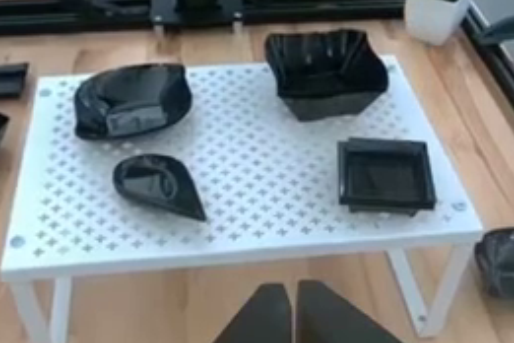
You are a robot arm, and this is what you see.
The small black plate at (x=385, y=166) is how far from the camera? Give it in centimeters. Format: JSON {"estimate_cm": 45}
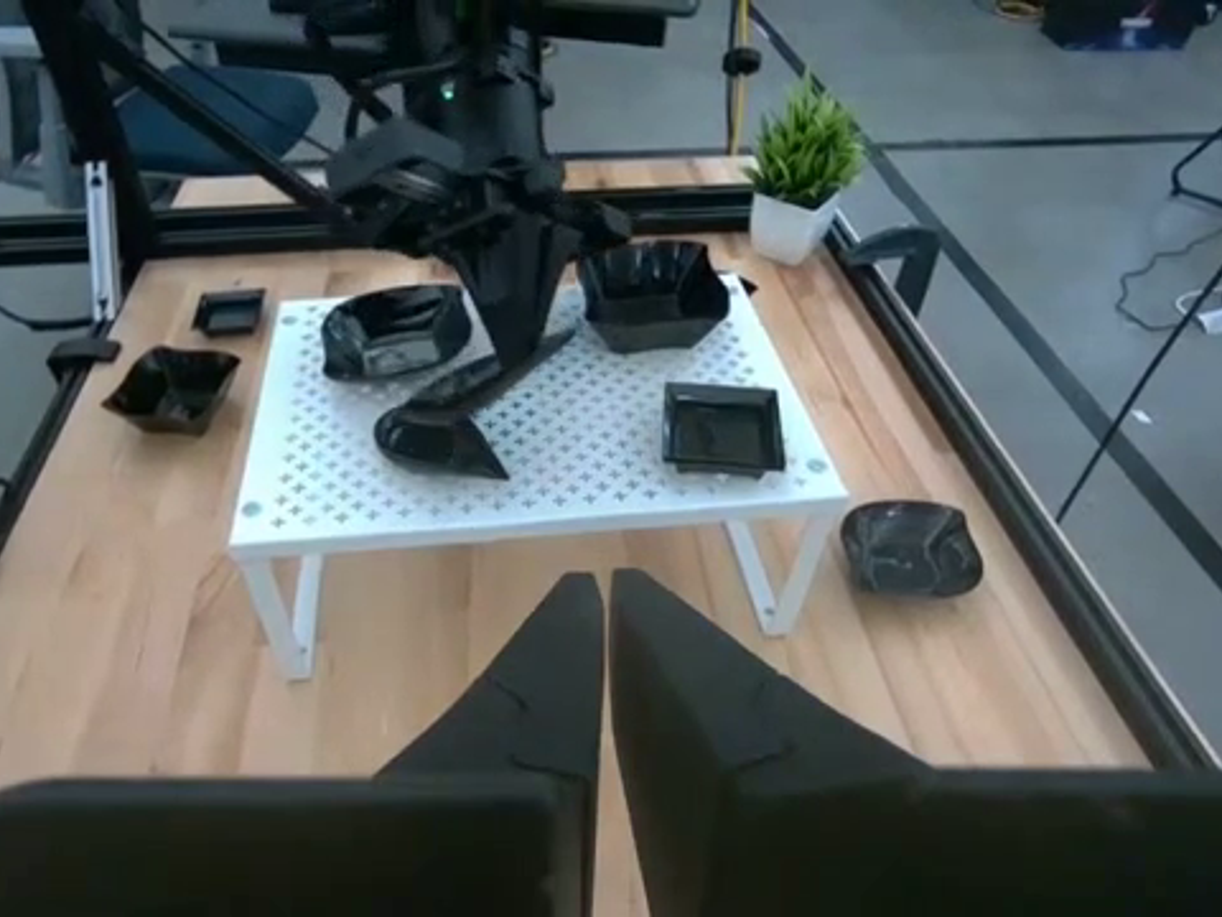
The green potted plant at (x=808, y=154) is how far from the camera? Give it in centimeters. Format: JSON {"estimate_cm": 76}
